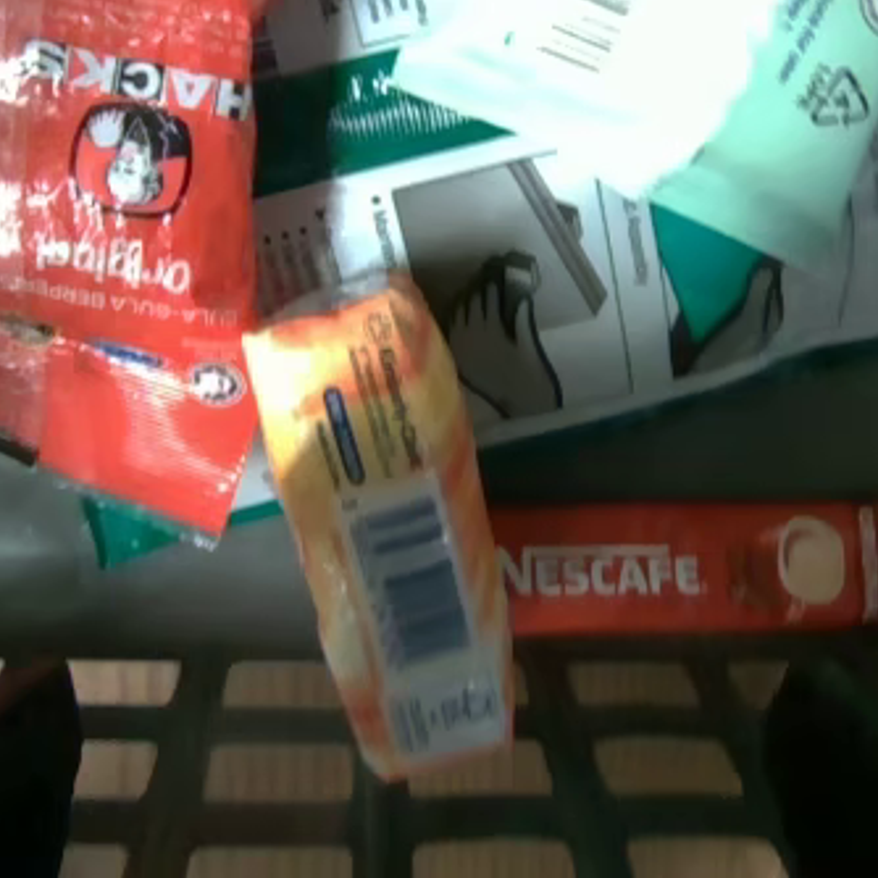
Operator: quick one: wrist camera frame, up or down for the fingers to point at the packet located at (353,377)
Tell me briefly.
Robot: Up.
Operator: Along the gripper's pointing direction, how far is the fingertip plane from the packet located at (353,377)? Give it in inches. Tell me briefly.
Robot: The packet located at (353,377) is 1.1 inches ahead.
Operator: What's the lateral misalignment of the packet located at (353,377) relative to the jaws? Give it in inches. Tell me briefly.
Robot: That's 0.3 inches left.
